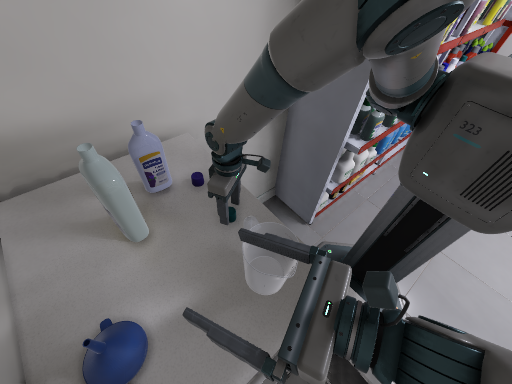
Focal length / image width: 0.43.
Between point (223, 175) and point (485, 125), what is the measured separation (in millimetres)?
513

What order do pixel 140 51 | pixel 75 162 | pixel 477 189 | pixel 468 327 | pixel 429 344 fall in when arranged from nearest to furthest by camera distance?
pixel 429 344, pixel 477 189, pixel 140 51, pixel 75 162, pixel 468 327

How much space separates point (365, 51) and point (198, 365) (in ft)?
1.874

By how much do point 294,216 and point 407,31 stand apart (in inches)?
66.38

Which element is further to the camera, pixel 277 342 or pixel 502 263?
pixel 502 263

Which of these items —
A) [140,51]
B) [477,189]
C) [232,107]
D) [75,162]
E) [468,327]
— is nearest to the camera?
[232,107]

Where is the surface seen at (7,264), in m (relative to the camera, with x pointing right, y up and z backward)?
(-0.600, -0.175, -0.564)

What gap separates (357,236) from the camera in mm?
1750

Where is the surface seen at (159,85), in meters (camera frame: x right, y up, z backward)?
(-0.339, 0.375, -0.822)

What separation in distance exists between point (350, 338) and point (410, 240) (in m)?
0.820

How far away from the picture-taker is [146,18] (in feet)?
2.238

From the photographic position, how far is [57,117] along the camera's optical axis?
0.687 m

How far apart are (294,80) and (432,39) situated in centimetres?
14.6

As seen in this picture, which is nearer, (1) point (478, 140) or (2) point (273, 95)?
(2) point (273, 95)

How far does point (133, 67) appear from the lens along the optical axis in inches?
28.99

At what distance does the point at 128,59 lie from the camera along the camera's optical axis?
71.5cm

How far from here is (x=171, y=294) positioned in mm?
541

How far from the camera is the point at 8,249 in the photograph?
1.931ft

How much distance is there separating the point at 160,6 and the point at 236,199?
61.0cm

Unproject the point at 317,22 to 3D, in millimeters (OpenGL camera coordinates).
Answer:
(57, 157, -217)

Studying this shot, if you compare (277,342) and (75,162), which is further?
(75,162)

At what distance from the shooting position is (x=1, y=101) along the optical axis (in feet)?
1.943

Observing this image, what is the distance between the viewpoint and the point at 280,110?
12.79 inches
